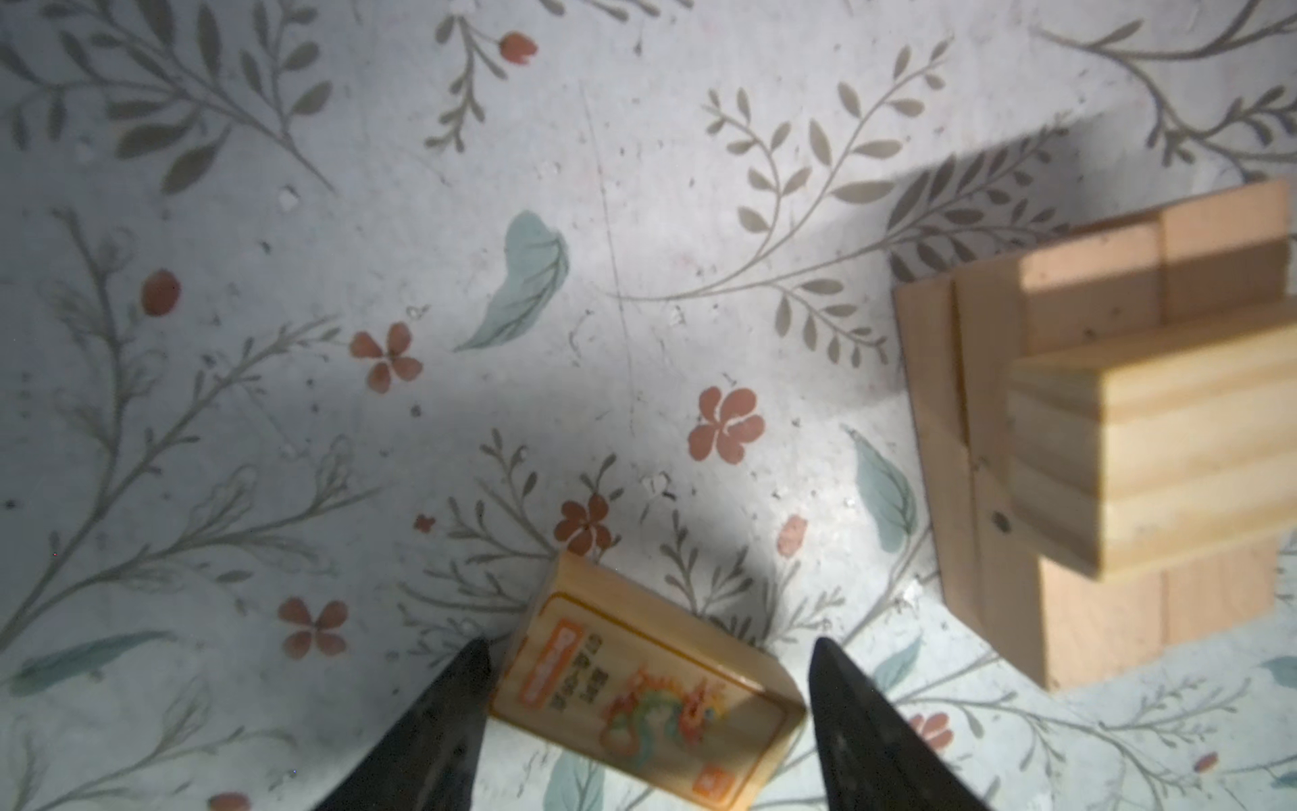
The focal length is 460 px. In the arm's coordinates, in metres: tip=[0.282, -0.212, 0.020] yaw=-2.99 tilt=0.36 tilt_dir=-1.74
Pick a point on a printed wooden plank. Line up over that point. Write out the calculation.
Printed wooden plank: pixel (652, 709)
Going straight down, the gripper lands at: (644, 669)
Gap right in the image ≈ 0.001 m
Gap up in the image ≈ -0.002 m
Image right, in the arm's axes = (cos(yaw), sin(yaw)) = (cos(-2.99), sin(-2.99)) = (-0.989, -0.151)
Image up, in the arm's axes = (-sin(yaw), cos(yaw)) = (0.151, -0.989)
Move = gap right × image right + gap up × image up = 0.001 × (-0.989, -0.151) + (-0.002) × (0.151, -0.989) = (-0.001, 0.002) m
Target = tip + move = (0.282, -0.212) + (-0.001, 0.002) = (0.281, -0.210) m
Length of the move = √((-0.001)² + 0.002²) = 0.002 m
Lined up before moving (within 0.02 m)? 0.002 < 0.02, so yes
